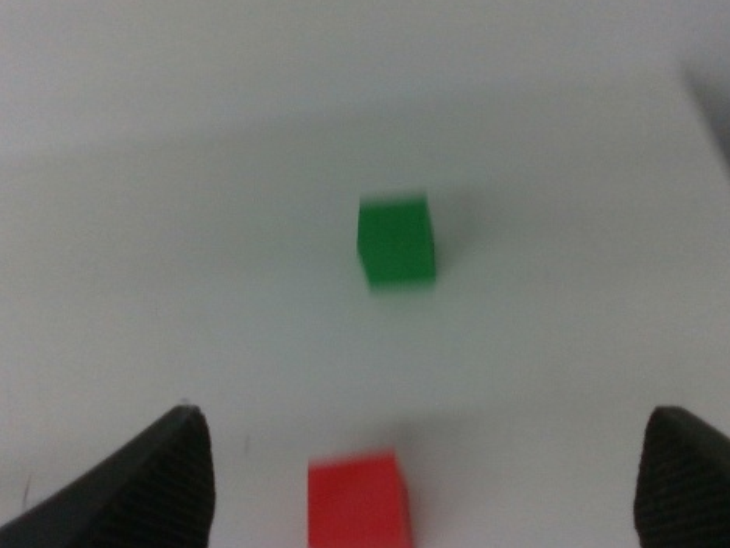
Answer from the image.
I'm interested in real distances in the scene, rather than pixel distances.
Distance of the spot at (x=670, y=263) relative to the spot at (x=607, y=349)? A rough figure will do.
3 in.
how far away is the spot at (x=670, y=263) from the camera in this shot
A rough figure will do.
20 in.
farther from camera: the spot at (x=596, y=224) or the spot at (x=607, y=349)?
The spot at (x=596, y=224).
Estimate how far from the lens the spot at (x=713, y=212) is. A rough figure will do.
20 in.
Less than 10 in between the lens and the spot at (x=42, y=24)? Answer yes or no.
No.
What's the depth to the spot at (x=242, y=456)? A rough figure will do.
18 in.
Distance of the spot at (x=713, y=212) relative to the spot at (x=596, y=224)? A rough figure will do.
3 in.
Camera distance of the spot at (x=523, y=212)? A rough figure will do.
22 in.
